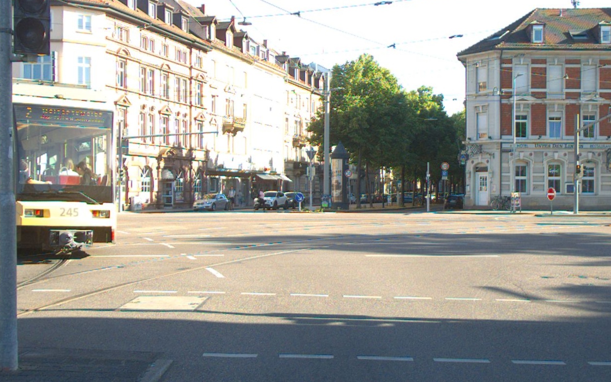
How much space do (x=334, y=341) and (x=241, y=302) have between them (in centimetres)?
258

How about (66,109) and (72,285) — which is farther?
(66,109)

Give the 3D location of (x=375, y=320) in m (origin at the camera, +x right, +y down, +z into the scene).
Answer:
(0.78, 1.37, 8.82)

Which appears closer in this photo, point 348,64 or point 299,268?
point 299,268

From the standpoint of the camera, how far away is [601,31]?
57.4 metres

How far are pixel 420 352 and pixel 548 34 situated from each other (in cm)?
5552

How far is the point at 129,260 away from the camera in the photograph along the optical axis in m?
15.3

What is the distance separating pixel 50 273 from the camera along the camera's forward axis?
13.0 m

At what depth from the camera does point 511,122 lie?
188 feet

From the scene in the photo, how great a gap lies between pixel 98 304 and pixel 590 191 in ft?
175

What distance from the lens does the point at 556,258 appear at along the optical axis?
16.4 metres

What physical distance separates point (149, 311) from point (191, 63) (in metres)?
66.6

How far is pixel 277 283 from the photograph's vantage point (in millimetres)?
11819

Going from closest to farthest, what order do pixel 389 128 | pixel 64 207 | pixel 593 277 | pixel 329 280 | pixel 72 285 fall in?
pixel 72 285
pixel 329 280
pixel 593 277
pixel 64 207
pixel 389 128

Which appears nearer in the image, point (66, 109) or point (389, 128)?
point (66, 109)

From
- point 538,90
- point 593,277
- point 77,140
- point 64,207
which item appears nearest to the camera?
point 593,277

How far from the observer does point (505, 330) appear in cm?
845

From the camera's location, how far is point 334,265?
14.6m

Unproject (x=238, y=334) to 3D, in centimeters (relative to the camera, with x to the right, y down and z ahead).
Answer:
(-67, 136, 796)

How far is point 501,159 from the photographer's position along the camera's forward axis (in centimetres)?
5733

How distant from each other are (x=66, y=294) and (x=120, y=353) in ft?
12.5

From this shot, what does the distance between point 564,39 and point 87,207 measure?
1985 inches

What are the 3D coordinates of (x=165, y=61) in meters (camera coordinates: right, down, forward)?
(-12.09, -10.66, 69.09)
